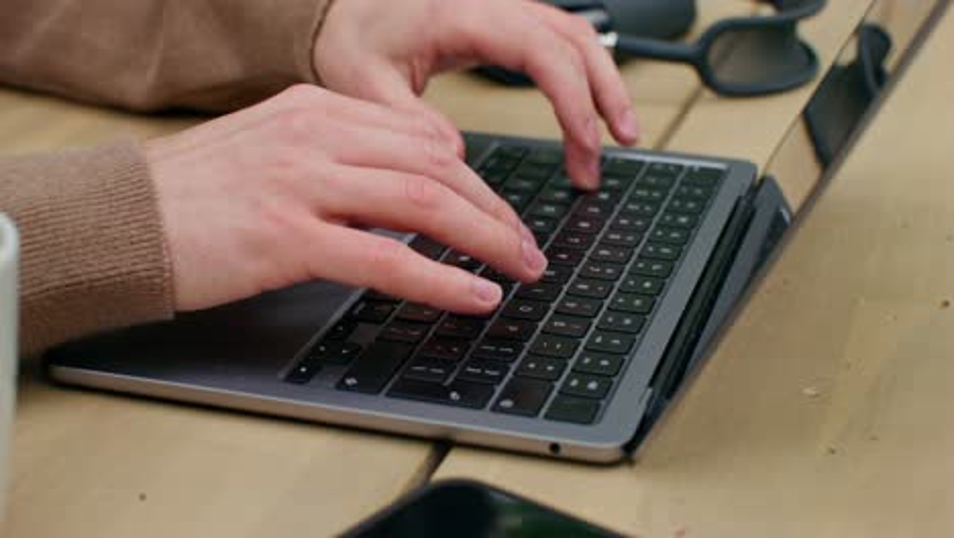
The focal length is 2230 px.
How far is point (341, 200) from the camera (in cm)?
88.2
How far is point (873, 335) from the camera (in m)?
0.892
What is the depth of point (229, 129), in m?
0.919
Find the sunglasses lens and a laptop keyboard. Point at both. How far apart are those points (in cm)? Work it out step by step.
Sunglasses lens: at (759, 60), depth ≈ 117.0 cm
Laptop keyboard: at (543, 316), depth ≈ 87.9 cm
Offset in the image plane ≈ 17.7 cm
Depth offset = 117.0 − 87.9 = 29.1 cm
Total distance = √(offset in the image plane² + depth offset²) = √(17.7² + 29.1²) = 34.1 cm
